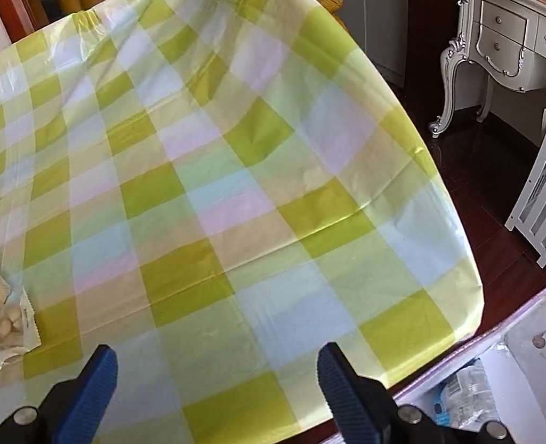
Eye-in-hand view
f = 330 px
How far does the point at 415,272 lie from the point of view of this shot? 212 millimeters
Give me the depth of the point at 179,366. 176 millimeters
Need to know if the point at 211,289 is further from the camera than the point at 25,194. No
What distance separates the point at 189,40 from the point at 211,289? 351 millimeters
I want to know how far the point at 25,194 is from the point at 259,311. 325 millimeters
